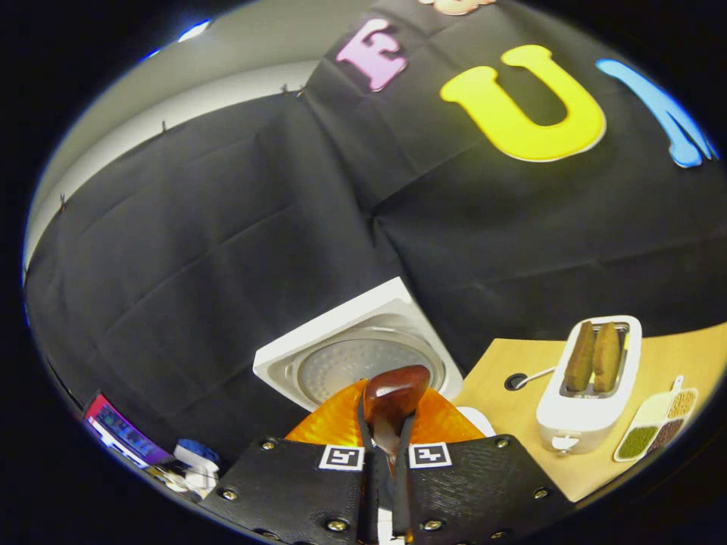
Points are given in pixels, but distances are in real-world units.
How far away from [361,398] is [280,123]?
3.415 feet

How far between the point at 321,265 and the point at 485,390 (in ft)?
2.38

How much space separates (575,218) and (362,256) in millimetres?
633

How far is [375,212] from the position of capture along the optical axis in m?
0.75

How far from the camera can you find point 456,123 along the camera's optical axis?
416 millimetres

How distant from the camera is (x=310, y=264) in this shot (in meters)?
0.91

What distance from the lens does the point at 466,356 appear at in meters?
0.72

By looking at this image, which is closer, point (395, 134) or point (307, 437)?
point (307, 437)

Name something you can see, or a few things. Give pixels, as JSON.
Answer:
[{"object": "toaster", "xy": [588, 394]}]

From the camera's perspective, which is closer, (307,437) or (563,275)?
(307,437)

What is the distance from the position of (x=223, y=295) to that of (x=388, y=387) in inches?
33.15

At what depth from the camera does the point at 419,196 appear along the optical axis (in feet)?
2.00

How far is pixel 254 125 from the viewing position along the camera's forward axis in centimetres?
75.7

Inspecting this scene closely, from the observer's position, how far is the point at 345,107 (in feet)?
1.98

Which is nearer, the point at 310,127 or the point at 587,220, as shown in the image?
the point at 587,220

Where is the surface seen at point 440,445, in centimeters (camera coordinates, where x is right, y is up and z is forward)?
(2.5, -6.8, 6.1)

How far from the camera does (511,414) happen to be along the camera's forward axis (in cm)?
33.0

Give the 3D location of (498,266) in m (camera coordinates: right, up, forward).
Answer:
(0.325, 0.017, 0.526)
